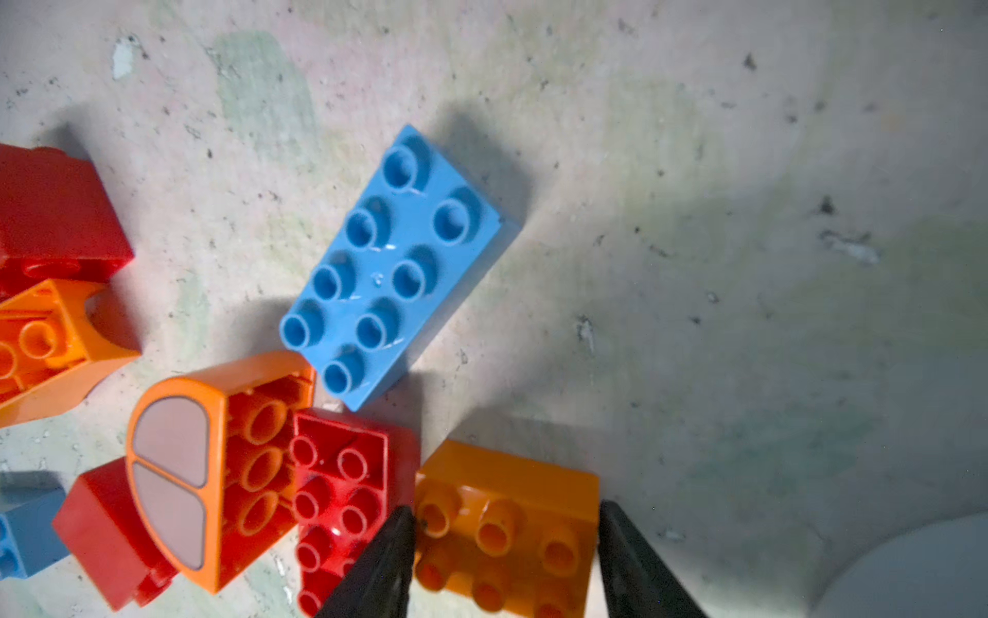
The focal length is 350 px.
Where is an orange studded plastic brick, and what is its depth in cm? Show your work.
Position in the image: (506, 511)
Opposite edges: (416, 516), (594, 548)
Span in pixels = √((594 - 416)² + (548 - 516)²) = 181 px
Real span ≈ 4.5 cm
Distance from the camera = focal length × real span / span in pixels = 350 × 4.5 / 181 = 8.7 cm
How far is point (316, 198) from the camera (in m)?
0.110
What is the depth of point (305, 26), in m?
0.103
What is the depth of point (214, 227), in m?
0.124
